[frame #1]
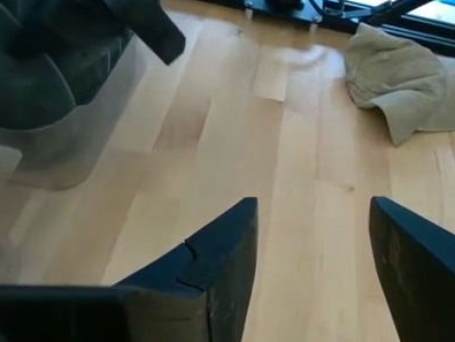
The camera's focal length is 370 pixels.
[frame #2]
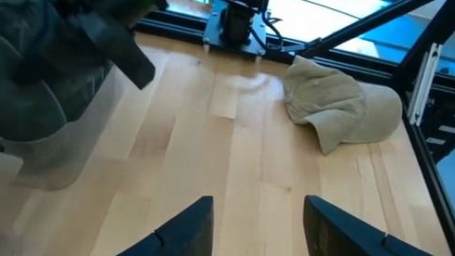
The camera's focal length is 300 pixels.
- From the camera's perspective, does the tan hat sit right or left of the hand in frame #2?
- right
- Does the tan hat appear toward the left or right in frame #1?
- right
